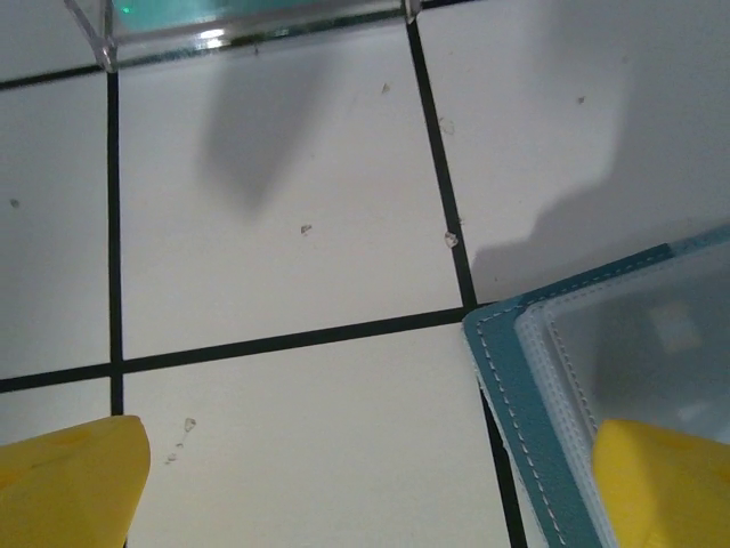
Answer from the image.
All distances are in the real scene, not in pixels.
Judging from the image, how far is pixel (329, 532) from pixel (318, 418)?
28 millimeters
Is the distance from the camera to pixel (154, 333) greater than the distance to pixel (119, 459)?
yes
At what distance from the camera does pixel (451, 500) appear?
111 millimeters
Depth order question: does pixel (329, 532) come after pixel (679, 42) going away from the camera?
no
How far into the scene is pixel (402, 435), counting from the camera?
115 millimeters
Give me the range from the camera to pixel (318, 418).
118 millimeters
